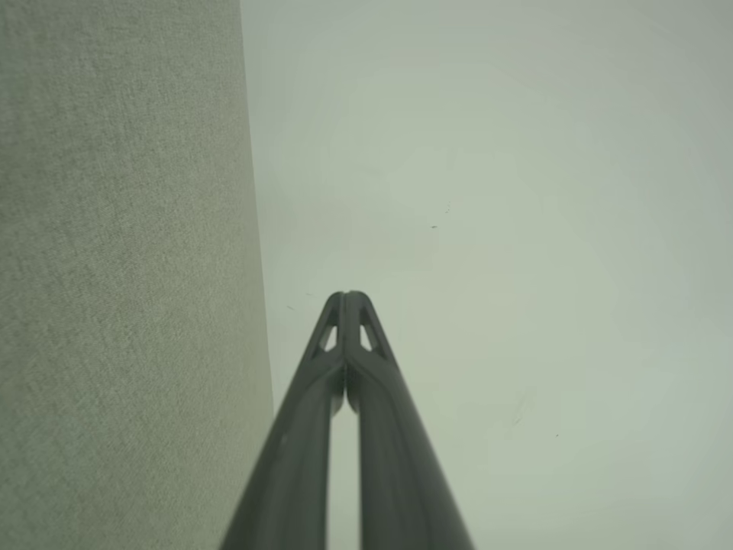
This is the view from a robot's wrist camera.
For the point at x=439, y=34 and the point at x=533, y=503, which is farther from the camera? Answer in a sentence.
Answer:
Measured from the camera, the farther of the point at x=439, y=34 and the point at x=533, y=503 is the point at x=533, y=503.
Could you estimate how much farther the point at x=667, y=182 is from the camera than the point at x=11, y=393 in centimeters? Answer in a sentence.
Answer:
Measured from the camera, the point at x=667, y=182 sits behind the point at x=11, y=393 by 43.7 cm.
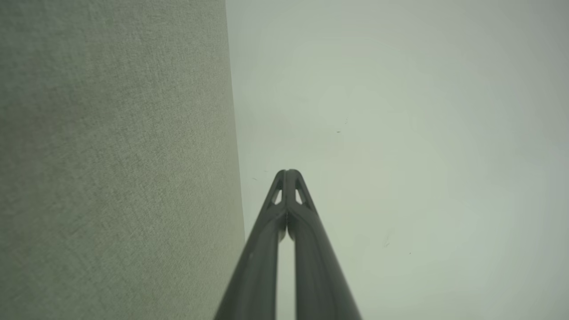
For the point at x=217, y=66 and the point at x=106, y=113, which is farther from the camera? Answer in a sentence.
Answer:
Measured from the camera, the farther of the point at x=217, y=66 and the point at x=106, y=113 is the point at x=217, y=66.
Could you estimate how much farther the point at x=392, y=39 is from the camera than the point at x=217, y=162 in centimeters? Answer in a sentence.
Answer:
Measured from the camera, the point at x=392, y=39 sits behind the point at x=217, y=162 by 22.3 cm.
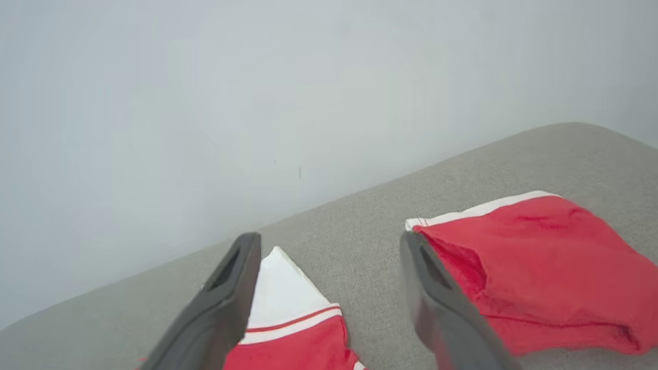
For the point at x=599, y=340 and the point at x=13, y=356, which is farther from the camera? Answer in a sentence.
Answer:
Measured from the camera, the farther of the point at x=599, y=340 and the point at x=13, y=356 is the point at x=13, y=356.
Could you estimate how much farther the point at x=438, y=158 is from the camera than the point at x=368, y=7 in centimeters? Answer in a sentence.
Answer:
Measured from the camera, the point at x=438, y=158 sits behind the point at x=368, y=7 by 11.3 cm.
